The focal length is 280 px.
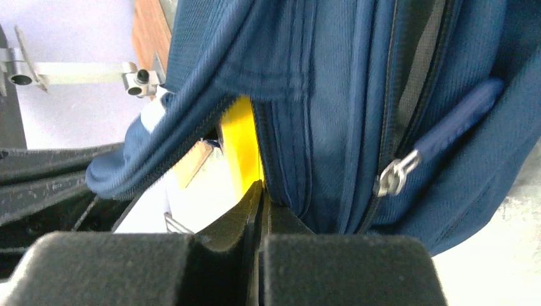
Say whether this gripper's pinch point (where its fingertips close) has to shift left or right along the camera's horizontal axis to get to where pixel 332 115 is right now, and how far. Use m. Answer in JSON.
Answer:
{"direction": "right", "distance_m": 0.024}

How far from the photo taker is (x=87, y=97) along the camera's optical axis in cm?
71.7

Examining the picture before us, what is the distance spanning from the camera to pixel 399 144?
9.2 cm

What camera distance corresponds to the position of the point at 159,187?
2.726ft

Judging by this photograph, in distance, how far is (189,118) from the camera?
0.270ft

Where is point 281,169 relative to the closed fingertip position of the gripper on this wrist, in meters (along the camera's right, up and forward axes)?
(0.008, 0.012, -0.045)

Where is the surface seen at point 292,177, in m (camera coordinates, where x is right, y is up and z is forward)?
(0.006, -0.010, 0.105)

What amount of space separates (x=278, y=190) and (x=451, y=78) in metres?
0.069

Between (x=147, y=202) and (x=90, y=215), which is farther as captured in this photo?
(x=147, y=202)

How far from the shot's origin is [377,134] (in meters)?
0.089

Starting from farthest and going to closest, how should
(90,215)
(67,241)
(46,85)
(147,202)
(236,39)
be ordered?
1. (147,202)
2. (46,85)
3. (90,215)
4. (236,39)
5. (67,241)

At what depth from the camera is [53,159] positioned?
0.143m

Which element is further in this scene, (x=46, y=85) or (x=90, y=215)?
(x=46, y=85)

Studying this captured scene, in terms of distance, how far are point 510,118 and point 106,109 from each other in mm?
853

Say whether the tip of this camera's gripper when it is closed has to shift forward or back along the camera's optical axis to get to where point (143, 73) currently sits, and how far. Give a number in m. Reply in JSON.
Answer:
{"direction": "forward", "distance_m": 0.417}

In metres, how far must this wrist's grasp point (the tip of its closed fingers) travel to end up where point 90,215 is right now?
0.114

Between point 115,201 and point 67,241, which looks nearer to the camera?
point 67,241

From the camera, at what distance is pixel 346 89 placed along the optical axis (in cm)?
8.6

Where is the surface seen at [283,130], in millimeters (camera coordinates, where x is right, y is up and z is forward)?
(3, 7, 96)

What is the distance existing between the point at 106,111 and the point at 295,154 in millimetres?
800

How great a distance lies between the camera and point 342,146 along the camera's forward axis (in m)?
0.094

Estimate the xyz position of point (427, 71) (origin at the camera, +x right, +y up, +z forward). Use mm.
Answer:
(46, 24, 83)

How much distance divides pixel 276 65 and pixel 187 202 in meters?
0.627

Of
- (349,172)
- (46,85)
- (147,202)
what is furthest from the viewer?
(147,202)

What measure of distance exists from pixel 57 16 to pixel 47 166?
76.3cm

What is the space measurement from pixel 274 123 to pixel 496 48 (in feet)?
0.231

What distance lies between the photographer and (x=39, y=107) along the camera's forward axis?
2.166ft
